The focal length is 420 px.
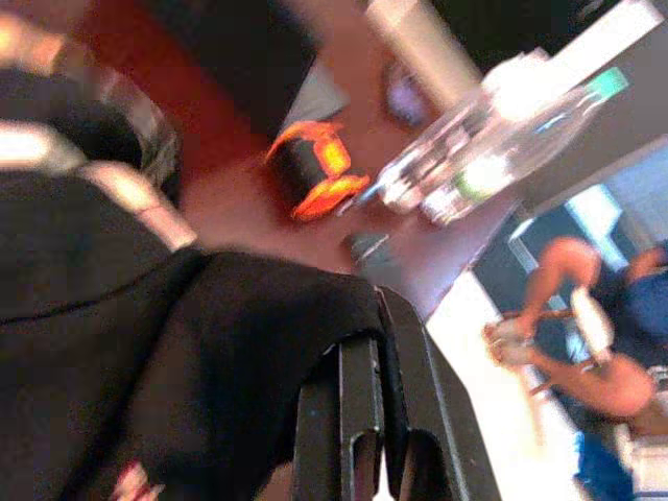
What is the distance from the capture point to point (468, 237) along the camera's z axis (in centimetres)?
58.1

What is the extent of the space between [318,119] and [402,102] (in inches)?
7.91

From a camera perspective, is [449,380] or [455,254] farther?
[455,254]

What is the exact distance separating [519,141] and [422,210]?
5.49 inches

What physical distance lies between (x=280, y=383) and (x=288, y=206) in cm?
35.3

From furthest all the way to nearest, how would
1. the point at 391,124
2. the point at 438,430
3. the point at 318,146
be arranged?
1. the point at 391,124
2. the point at 318,146
3. the point at 438,430

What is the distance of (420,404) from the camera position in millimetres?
66

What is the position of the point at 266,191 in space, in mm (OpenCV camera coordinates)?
(-66, -51, 415)

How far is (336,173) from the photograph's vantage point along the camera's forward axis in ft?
1.39

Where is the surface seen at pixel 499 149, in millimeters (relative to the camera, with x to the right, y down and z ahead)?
(193, -110, 493)

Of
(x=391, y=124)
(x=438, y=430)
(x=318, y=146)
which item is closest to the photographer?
(x=438, y=430)

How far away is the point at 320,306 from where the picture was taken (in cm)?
8.1

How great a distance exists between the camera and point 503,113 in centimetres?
45.5

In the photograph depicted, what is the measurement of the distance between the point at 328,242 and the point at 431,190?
17.6 cm

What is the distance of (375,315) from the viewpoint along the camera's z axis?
0.08 meters

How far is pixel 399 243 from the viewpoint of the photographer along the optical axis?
1.637ft

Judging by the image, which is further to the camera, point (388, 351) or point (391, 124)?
point (391, 124)

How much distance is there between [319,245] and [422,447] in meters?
0.36

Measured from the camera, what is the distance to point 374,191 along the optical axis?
1.682ft

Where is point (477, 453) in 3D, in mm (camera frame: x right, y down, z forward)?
(22, 32, 65)

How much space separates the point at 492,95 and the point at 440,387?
445mm

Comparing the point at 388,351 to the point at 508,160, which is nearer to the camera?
the point at 388,351

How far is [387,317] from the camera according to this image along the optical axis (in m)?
0.08
